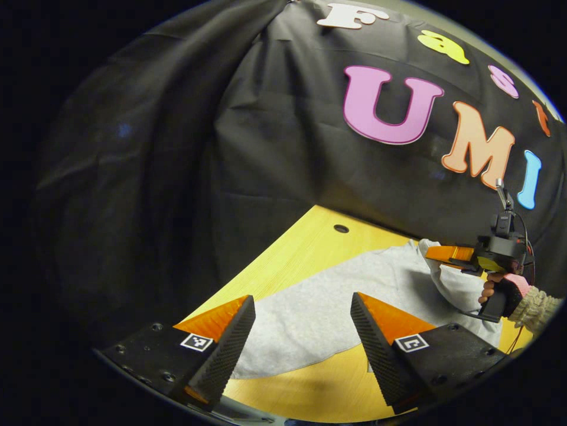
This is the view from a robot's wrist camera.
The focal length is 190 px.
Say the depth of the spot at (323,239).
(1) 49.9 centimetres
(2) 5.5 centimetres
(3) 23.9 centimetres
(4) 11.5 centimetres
1
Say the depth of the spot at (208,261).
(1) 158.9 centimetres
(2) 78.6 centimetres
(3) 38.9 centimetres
2
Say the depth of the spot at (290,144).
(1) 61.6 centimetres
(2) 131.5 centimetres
1
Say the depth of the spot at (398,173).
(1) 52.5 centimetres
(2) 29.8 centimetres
1
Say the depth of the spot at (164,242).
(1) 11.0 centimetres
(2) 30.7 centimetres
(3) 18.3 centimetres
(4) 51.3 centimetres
4
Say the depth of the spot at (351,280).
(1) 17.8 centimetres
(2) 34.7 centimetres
2
